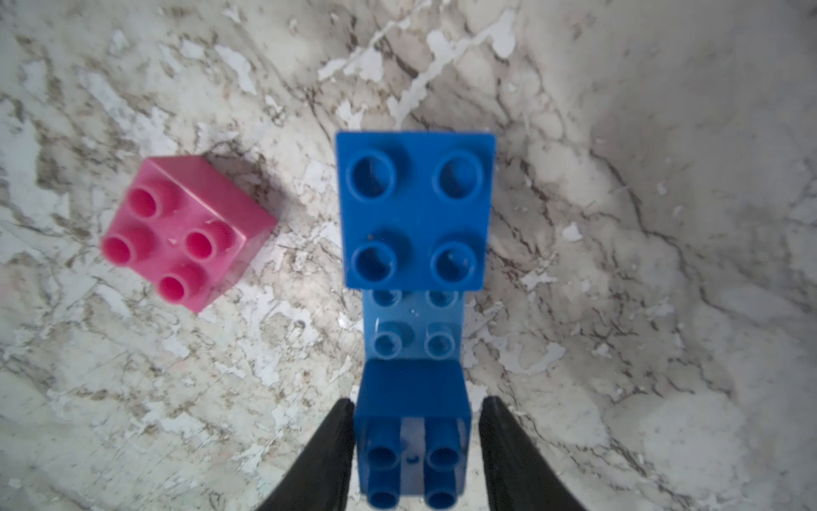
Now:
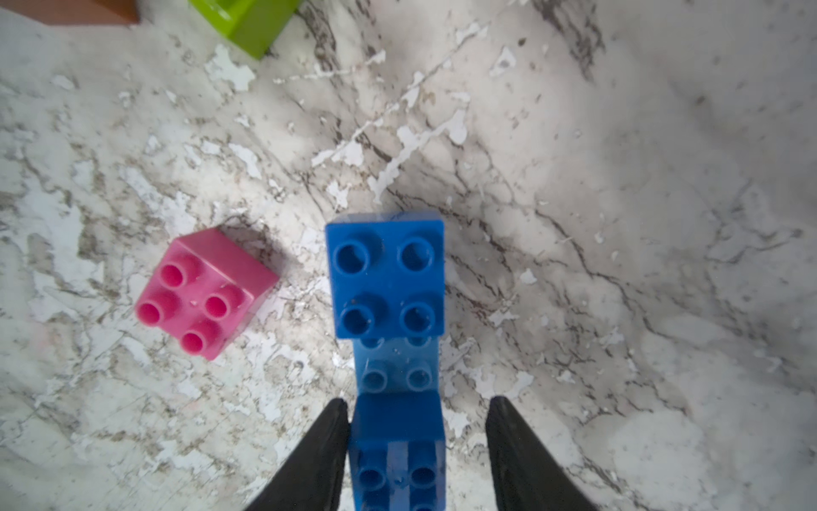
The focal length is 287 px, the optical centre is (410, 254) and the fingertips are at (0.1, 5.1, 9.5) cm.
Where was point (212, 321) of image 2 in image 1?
[196, 263]
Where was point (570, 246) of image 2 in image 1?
[626, 197]
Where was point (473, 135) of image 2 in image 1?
[523, 46]
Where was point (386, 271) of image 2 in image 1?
[415, 198]
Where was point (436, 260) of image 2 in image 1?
[485, 184]
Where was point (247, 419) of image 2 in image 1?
[241, 382]
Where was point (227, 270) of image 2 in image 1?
[213, 203]
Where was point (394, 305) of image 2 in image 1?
[423, 245]
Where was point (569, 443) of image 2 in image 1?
[597, 423]
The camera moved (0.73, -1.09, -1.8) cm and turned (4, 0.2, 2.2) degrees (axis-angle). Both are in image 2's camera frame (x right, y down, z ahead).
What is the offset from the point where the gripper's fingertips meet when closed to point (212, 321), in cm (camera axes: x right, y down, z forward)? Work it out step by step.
Match in image 1: (196, 263)
Lens distortion: small, but non-square pixels can throw off triangulation
Estimated depth ≈ 10.2 cm
Right of the camera ≈ -7.1 cm
Down from the camera ≈ 2.2 cm
From the fingertips = (right, down, depth) − fingertips = (-7.1, 2.2, 10.2) − (0.1, 5.1, 9.5) = (-7.2, -2.9, 0.7) cm
Between the fingers? no
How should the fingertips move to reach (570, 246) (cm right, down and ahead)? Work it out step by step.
Match in image 1: (626, 197)
Lens distortion: small
With the camera's turn undone = (626, 197) rotated by (-4, -0.2, -2.2) degrees = (620, 210)
Disparity in x = 620 − 570 = 50 px
Pixels from centre = 620 − 410 = 210 px
Depth = (focal length × move right − pixels from centre × move ahead) / disparity = (287 × 0.73 − 210 × (-1.8)) / 50 = (209.51 − (-378)) / 50 = 587.51 / 50 = 11.8 cm
Right of the camera = (x − centre x) × depth / focal length = (570 − 410) × 11.8 / 287 = 6.6 cm
Down from the camera = (y − centre y) × depth / focal length = (246 − 254) × 11.8 / 287 = -0.3 cm
From the fingertips = (right, down, depth) − fingertips = (6.6, -0.3, 11.8) − (0.1, 5.1, 9.5) = (6.5, -5.4, 2.3) cm
Between the fingers? no
